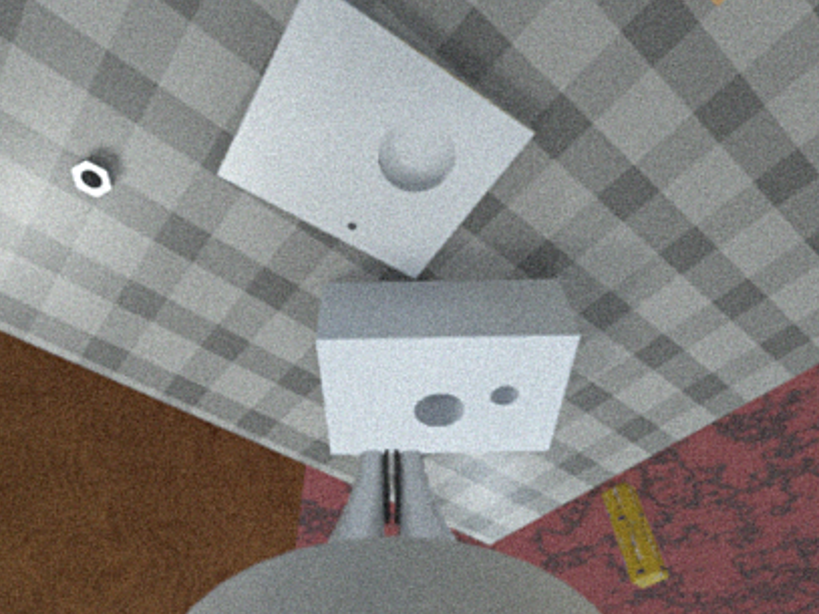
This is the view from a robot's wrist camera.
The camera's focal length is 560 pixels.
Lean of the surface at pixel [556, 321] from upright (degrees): 0
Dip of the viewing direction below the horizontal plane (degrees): 51
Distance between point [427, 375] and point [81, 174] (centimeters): 16.4
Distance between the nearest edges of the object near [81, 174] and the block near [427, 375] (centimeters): 9.7
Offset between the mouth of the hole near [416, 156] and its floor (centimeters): 0.7
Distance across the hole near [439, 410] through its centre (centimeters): 2.4
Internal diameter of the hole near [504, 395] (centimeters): 1.4
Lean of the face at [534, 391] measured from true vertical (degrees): 90
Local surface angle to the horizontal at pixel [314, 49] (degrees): 0
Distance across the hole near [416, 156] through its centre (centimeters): 3.0
